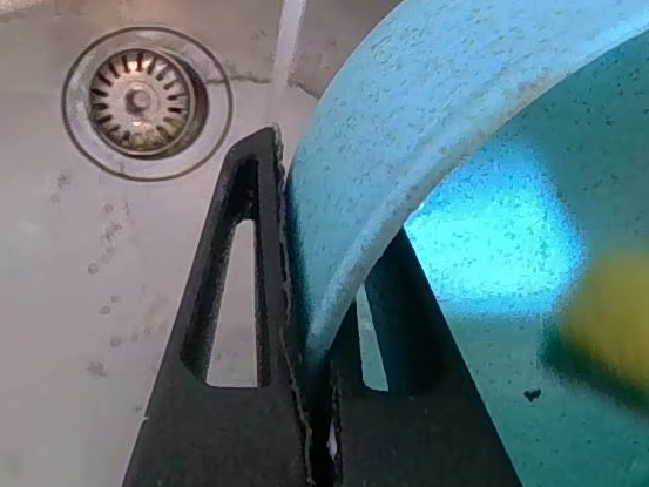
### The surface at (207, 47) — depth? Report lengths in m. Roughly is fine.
It's roughly 0.54m from the lens.

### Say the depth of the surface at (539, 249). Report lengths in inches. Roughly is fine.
That's 8in.

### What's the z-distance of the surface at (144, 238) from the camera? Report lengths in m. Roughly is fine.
Approximately 0.49m.

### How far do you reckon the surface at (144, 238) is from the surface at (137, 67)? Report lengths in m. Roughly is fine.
They're about 0.13m apart.

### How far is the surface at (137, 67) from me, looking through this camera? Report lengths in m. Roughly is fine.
About 0.52m.

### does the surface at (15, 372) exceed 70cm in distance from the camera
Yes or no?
No

